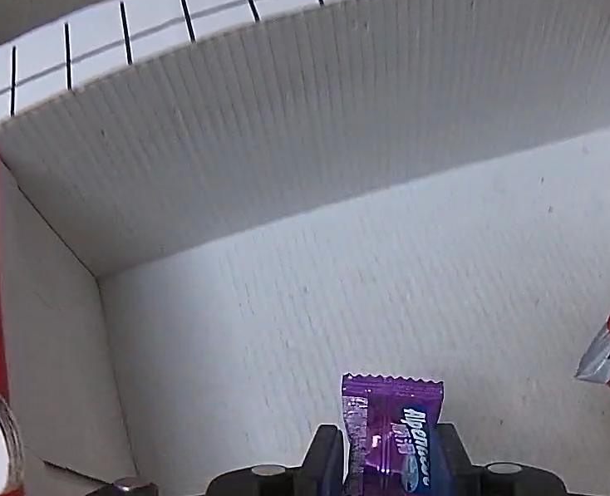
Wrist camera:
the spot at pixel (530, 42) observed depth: 0.220 m.
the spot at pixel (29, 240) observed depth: 0.203 m.
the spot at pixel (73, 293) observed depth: 0.234 m.
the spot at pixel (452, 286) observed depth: 0.255 m.
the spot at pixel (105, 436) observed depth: 0.217 m.
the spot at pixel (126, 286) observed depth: 0.271 m.
